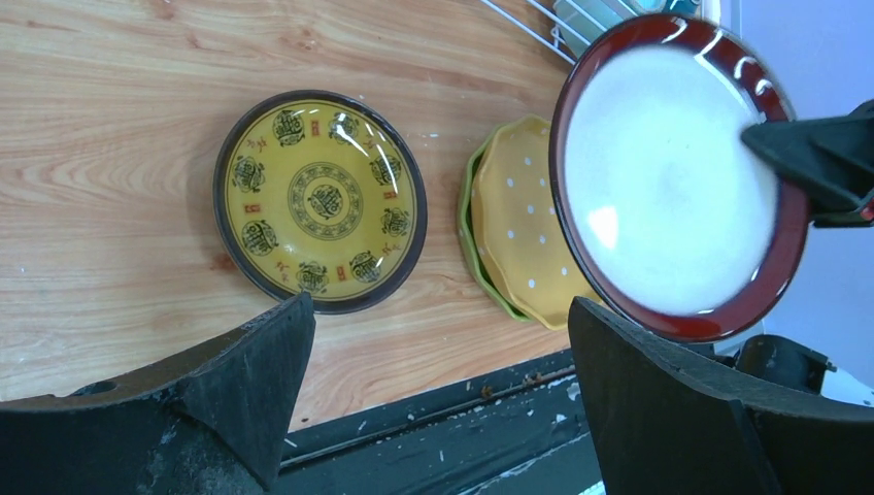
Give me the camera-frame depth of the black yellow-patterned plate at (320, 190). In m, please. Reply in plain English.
0.308 metres from the camera.
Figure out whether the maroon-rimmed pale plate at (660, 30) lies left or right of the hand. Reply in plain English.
Right, no doubt.
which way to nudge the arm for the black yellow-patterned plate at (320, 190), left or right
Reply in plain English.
The answer is left.
